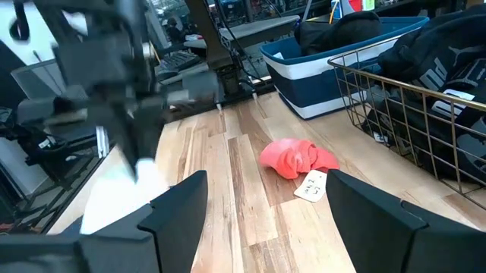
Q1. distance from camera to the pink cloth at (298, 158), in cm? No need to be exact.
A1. ~34 centimetres

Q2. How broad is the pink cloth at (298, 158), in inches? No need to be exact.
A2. ~2 inches

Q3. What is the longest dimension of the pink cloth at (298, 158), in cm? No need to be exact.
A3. ~10 centimetres

